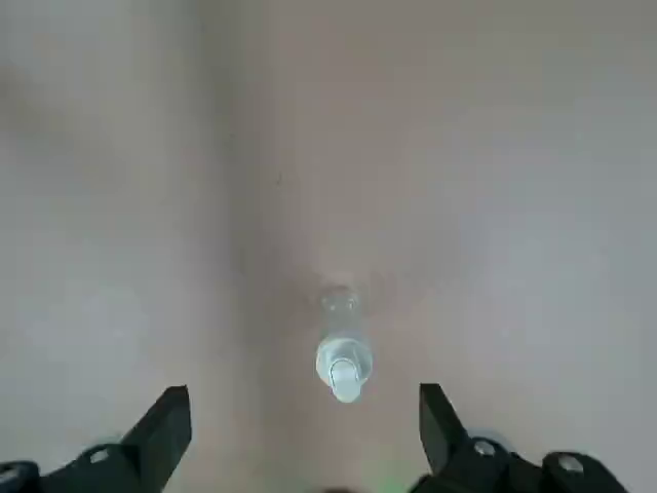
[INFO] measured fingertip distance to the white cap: 25.4 cm
